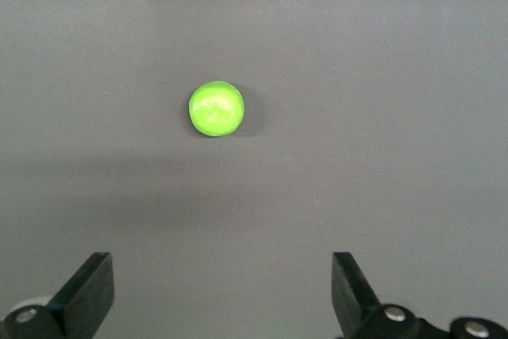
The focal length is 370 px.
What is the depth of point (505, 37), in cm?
54.6
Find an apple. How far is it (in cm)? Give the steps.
Pixel: (215, 107)
Edges: (188, 108), (244, 108)
Span in the image = 244 - 188 = 56 px
Physical span ≈ 7.6 cm
Depth = focal length × physical span / span in the image = 370 × 7.6 / 56 = 50.2 cm
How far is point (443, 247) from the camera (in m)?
0.612
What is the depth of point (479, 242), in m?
0.611
